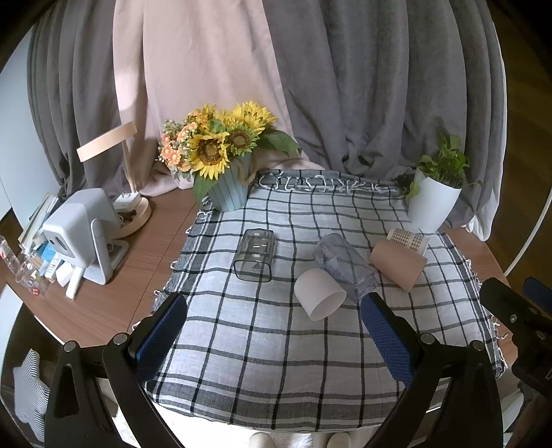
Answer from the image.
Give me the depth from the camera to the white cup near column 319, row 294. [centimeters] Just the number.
29.2
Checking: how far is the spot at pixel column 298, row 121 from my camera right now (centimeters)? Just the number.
56.4
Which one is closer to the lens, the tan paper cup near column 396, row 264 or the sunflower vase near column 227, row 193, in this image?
tan paper cup
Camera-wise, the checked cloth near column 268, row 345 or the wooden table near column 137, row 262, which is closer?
checked cloth
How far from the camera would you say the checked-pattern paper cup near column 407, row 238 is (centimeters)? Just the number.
37.7
